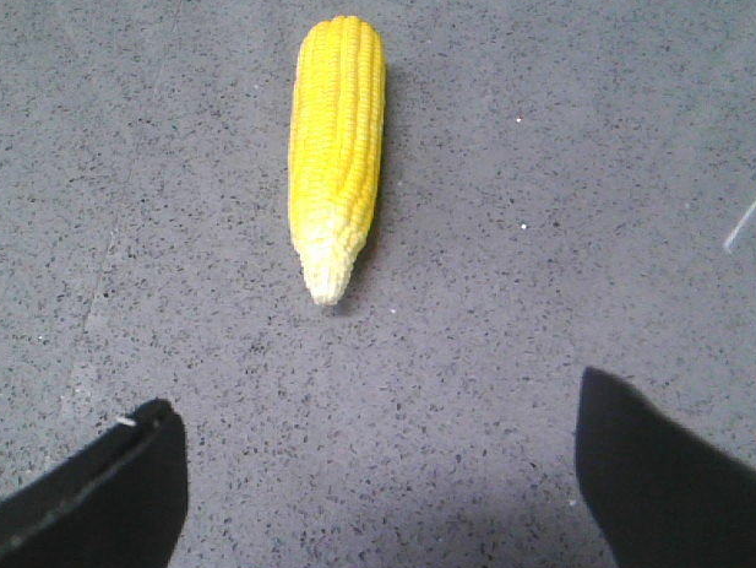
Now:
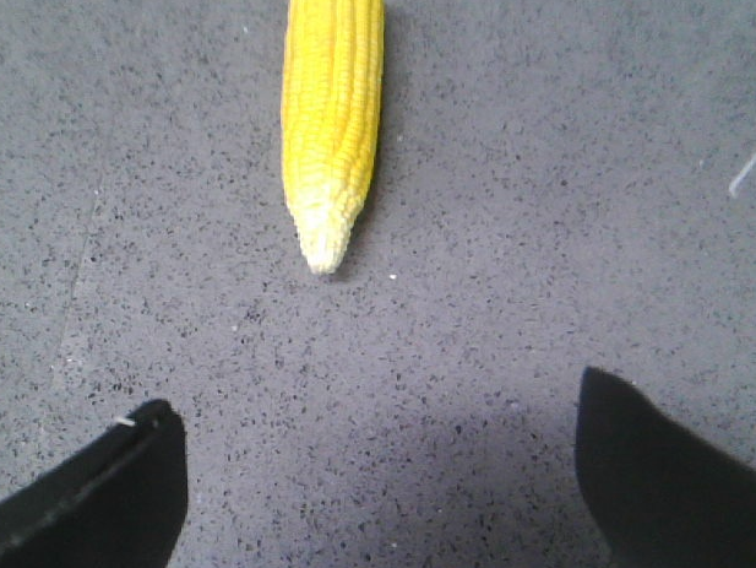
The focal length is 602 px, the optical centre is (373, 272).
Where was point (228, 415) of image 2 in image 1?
[231, 443]
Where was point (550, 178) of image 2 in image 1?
[543, 220]
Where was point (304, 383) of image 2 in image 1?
[306, 413]
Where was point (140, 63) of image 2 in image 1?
[157, 116]
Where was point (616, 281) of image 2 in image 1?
[610, 315]
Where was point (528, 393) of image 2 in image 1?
[527, 422]
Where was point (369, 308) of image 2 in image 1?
[370, 341]
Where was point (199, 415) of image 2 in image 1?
[202, 443]
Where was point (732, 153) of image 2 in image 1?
[716, 197]
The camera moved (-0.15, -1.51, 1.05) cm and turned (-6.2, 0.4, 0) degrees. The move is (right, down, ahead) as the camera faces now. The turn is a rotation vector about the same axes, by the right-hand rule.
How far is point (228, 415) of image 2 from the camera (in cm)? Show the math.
Same point in image 1: (231, 443)
Lens distortion: small
Without the rotation = (231, 443) rotated by (6.2, -0.4, 0) degrees = (230, 375)
Shift in y = 375 - 415 = -40 px
Pixels from centre = 375 - 272 = 103 px
Depth = (focal length · move down - pixels from centre · move ahead) / shift = (602 · (-1.51) - 103 · 1.05) / (-40) = (-909.02 - 108.15) / (-40) = -1017.17 / (-40) = 25.4 cm
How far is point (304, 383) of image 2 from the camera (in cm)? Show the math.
Same point in image 1: (306, 413)
Lens distortion: small
Without the rotation = (306, 413) rotated by (6.2, -0.4, 0) degrees = (303, 346)
Shift in y = 346 - 383 = -37 px
Pixels from centre = 346 - 272 = 74 px
Depth = (focal length · move down - pixels from centre · move ahead) / shift = (602 · (-1.51) - 74 · 1.05) / (-37) = (-909.02 - 77.7) / (-37) = -986.72 / (-37) = 26.7 cm
